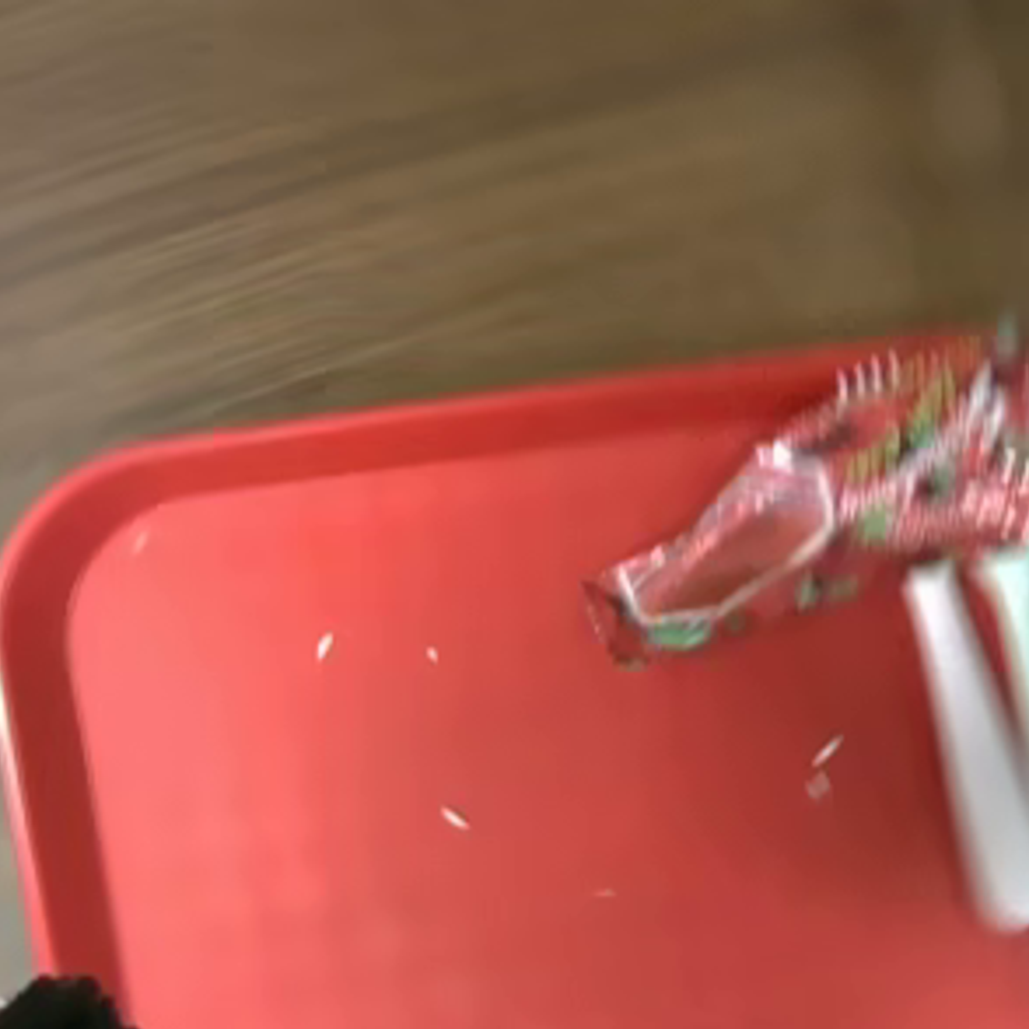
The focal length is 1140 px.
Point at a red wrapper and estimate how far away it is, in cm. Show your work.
Position in the image: (915, 474)
Opposite edges: (792, 421), (849, 597)
Span in the image = sqrt((849 - 792)^2 + (597 - 421)^2) = 185 px
Actual span: about 5.0 cm
Distance from the camera = focal length * actual span / span in the image = 1140 * 5.0 / 185 = 30.8 cm
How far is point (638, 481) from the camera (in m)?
0.30
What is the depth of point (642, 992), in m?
0.31
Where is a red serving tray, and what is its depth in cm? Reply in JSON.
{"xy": [439, 1002], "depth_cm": 30.0}
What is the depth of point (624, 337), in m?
0.31
